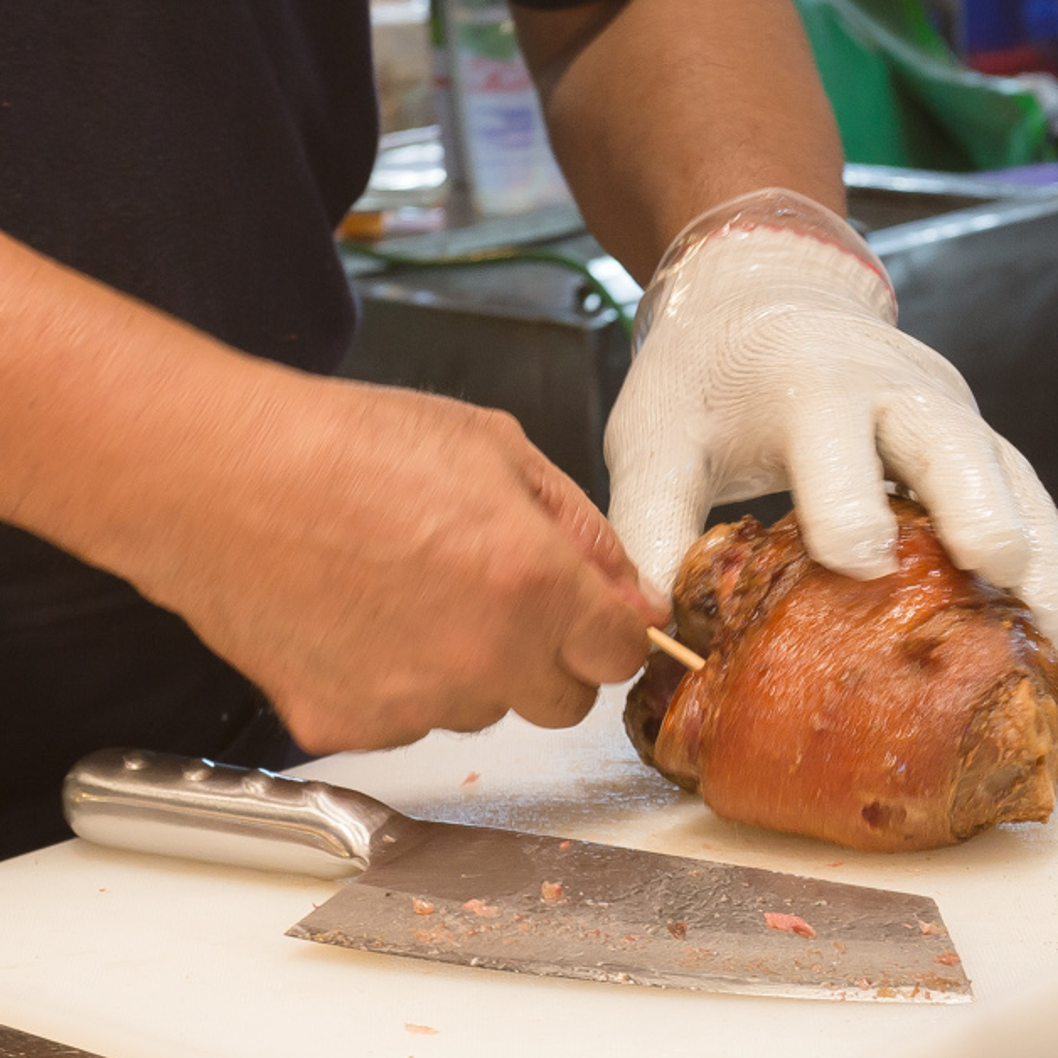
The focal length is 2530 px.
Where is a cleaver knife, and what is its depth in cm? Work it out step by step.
Position in the image: (521, 890)
Opposite edges: (63, 796), (966, 977)
Size in pixels = √((966 - 63)² + (977 - 796)²) = 921 px
Actual size ≈ 27.2 cm
Distance from the camera = focal length × actual size / size in pixels = 2530 × 27.2 / 921 = 74.7 cm
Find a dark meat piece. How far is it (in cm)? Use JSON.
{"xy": [851, 694], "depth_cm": 76.7}
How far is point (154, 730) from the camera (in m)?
0.976
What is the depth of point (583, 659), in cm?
77.8
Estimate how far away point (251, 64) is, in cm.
93.4
